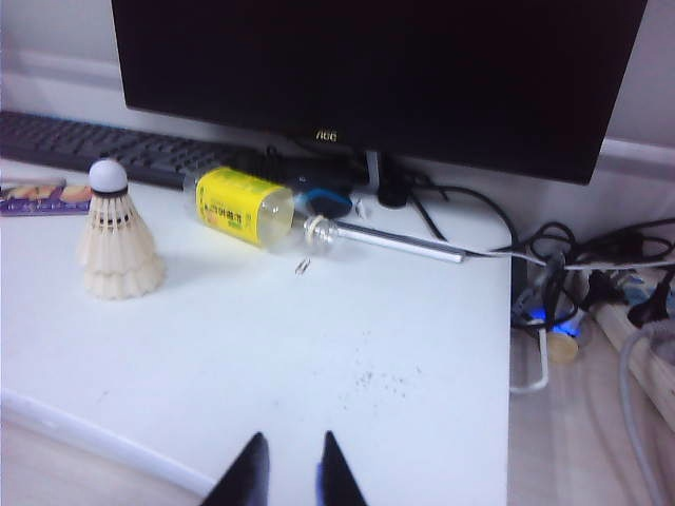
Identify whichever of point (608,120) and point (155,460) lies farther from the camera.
point (608,120)

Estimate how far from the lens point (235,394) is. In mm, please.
322 millimetres

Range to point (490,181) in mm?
618 millimetres

